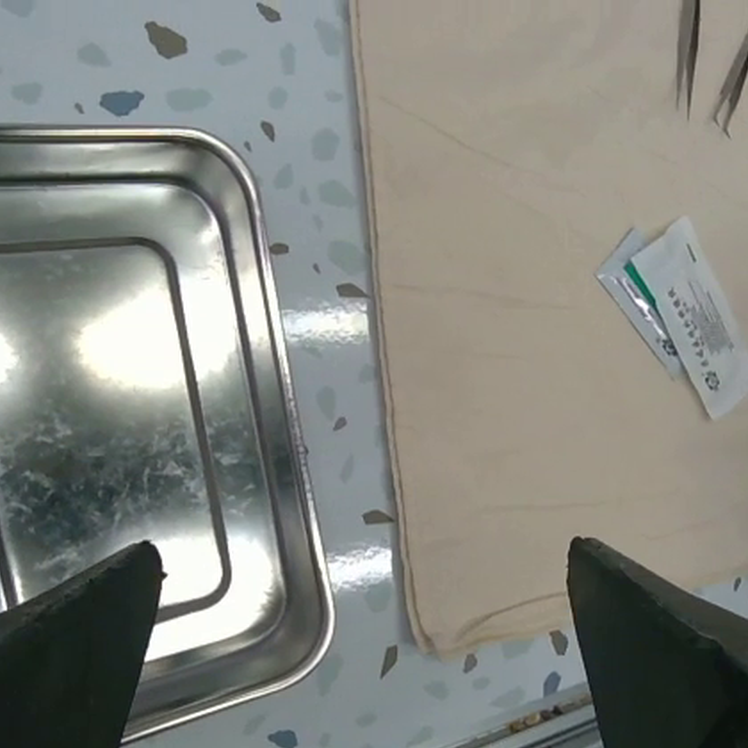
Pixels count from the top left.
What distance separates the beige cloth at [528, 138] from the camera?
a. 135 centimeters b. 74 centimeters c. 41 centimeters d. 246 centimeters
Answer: c. 41 centimeters
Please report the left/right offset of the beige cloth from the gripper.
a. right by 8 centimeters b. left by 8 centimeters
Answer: a. right by 8 centimeters
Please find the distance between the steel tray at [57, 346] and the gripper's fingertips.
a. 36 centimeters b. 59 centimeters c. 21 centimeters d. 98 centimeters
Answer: c. 21 centimeters
